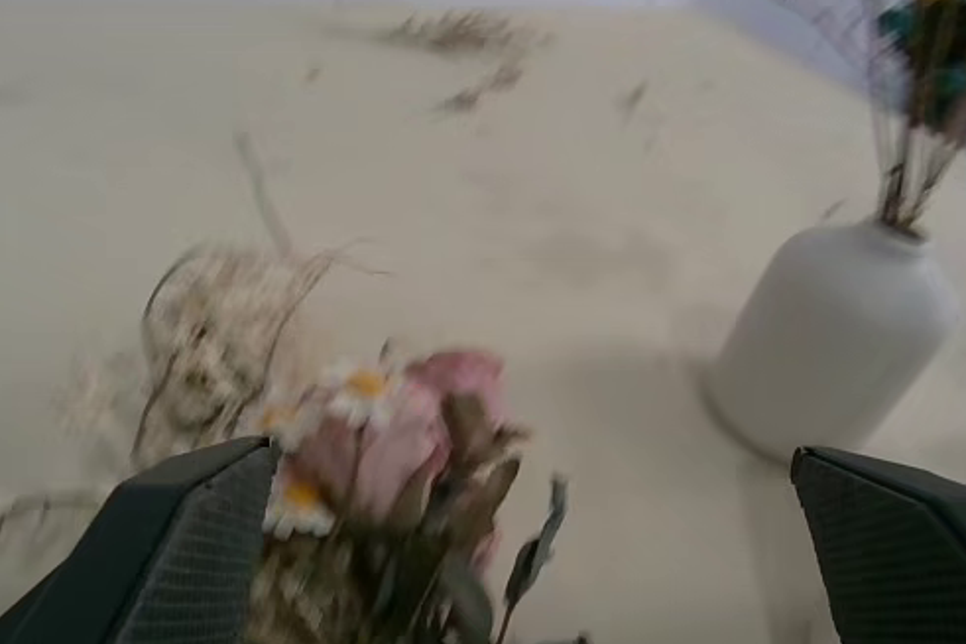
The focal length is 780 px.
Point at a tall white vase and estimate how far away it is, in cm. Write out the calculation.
Location: (848, 312)
Endpoints: (759, 449), (902, 234)
Apparent size = sqrt((902 - 759)^2 + (449 - 234)^2) = 258 px
Physical size: about 9.7 cm
Distance from the camera = focal length * physical size / apparent size = 780 * 9.7 / 258 = 29.3 cm
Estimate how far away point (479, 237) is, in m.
0.404
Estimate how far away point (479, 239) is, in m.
0.403
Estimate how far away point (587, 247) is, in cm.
42.2
